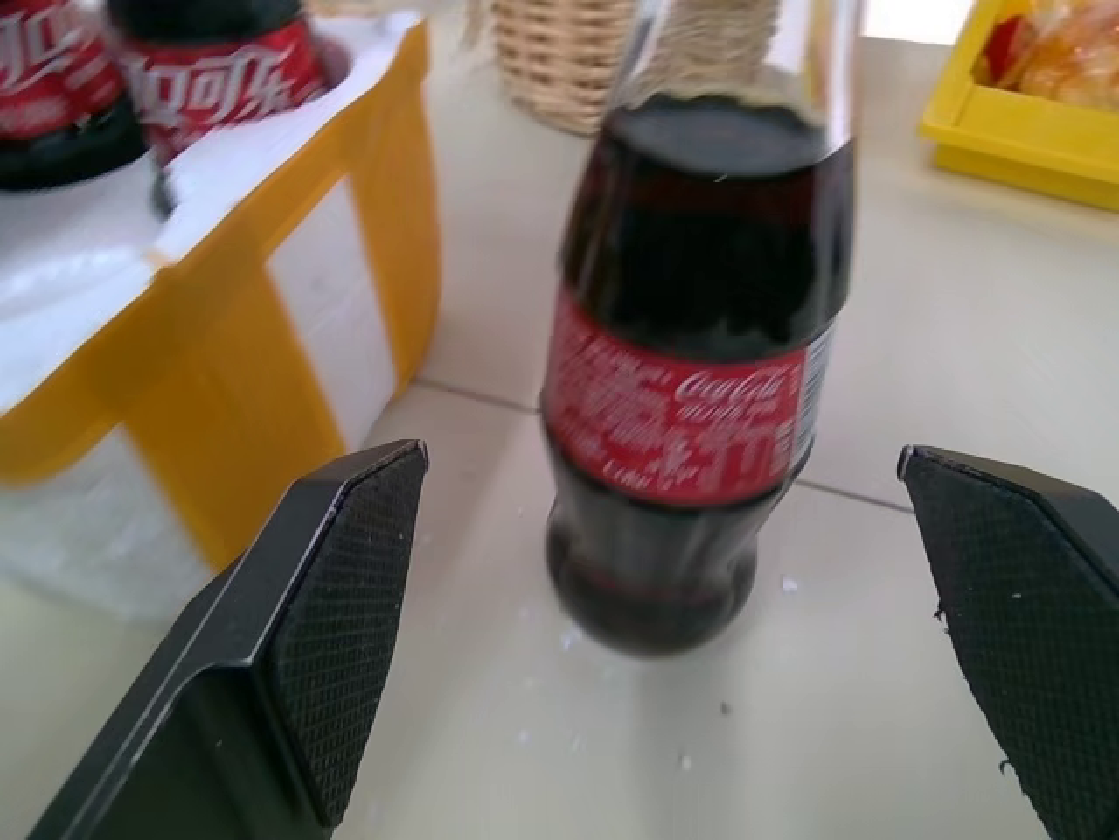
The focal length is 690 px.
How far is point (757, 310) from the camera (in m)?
0.107
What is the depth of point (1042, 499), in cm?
7.2
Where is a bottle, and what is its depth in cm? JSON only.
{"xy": [689, 350], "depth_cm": 11.1}
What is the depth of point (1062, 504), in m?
0.070
